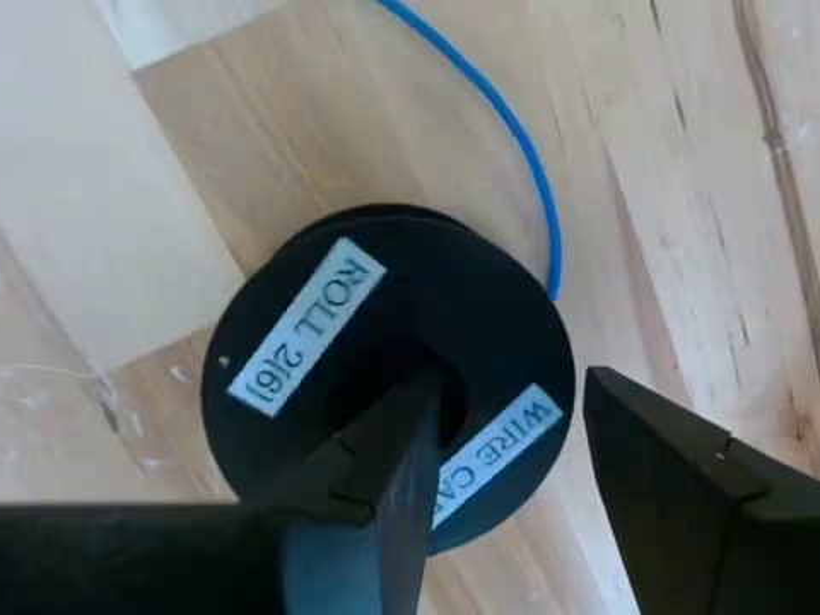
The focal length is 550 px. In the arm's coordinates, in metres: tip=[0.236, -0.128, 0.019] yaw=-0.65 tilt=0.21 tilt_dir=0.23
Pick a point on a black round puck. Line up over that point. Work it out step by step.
Black round puck: pixel (381, 366)
Spot straight below the gripper: (516, 395)
Offset right in the picture ~ -0.026 m
Offset up in the picture ~ 0.009 m
Picture right, in the arm's axes = (cos(yaw), sin(yaw)) = (cos(-0.65), sin(-0.65)) = (0.796, -0.605)
Picture up, in the arm's axes = (-sin(yaw), cos(yaw)) = (0.605, 0.796)
Move = offset right * picture right + offset up * picture up = -0.026 * (0.796, -0.605) + 0.009 * (0.605, 0.796) = (-0.015, 0.023) m
New position = tip + move = (0.236, -0.128) + (-0.015, 0.023) = (0.221, -0.105) m
Distance to move = sqrt((-0.015)**2 + 0.023**2) = 0.027 m
Already lined up (within 0.02 m)? 0.027 >= 0.02, so no
